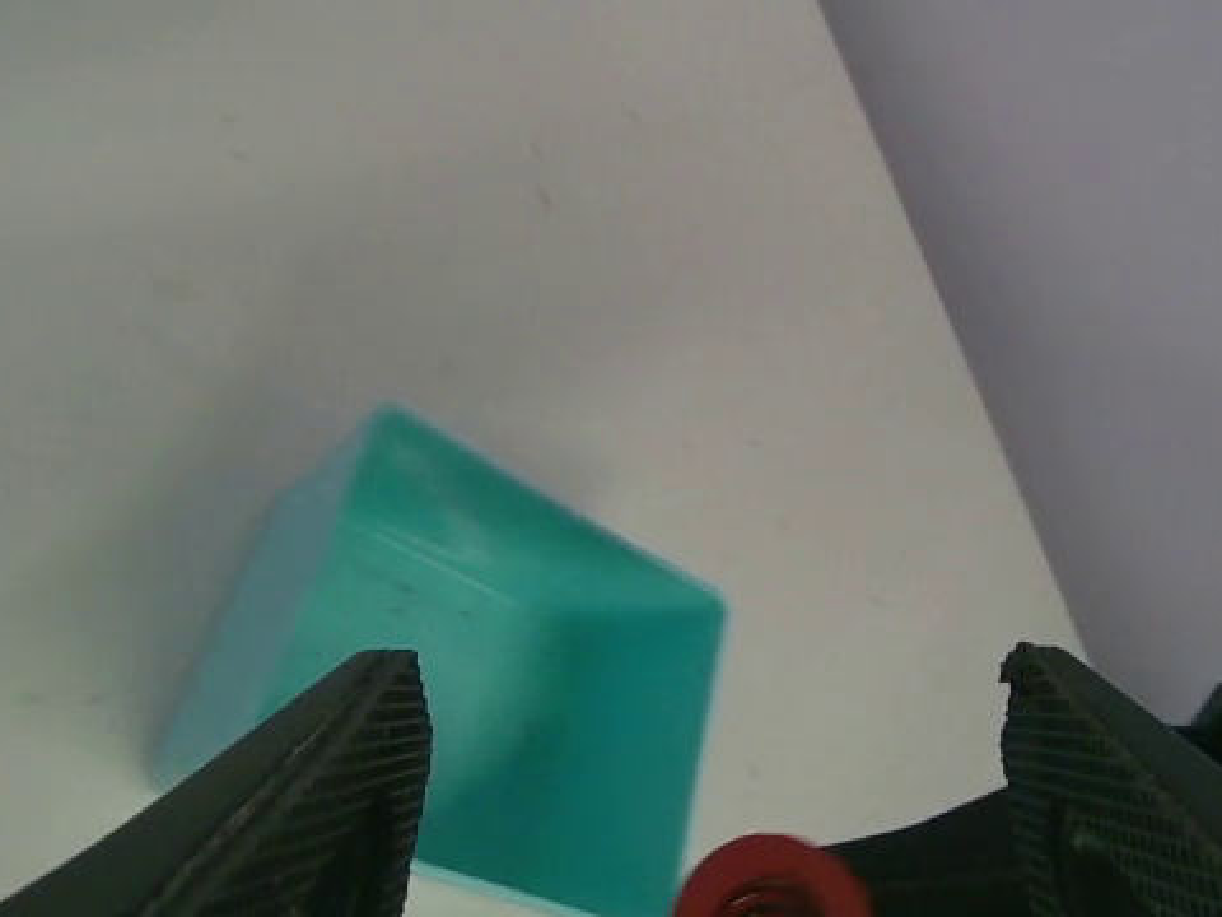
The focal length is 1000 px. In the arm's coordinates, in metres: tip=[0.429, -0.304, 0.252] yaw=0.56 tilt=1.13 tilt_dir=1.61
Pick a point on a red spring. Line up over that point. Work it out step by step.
Red spring: at (772, 895)
Spot straight below the gripper: (17, 804)
Gap right in the picture ~ 0.056 m
Gap up in the picture ~ -0.018 m
Picture right, in the arm's axes = (cos(yaw), sin(yaw)) = (cos(0.56), sin(0.56)) = (0.847, 0.531)
Picture up, in the arm's axes = (-sin(yaw), cos(yaw)) = (-0.531, 0.847)
Move = gap right * picture right + gap up * picture up = 0.056 * (0.847, 0.531) + (-0.018) * (-0.531, 0.847) = (0.057, 0.014) m
Target = tip + move = (0.429, -0.304) + (0.057, 0.014) = (0.486, -0.290) m
Distance to move = sqrt(0.057**2 + 0.014**2) = 0.059 m
Lined up already (within 0.02 m)? 0.059 >= 0.02, so no
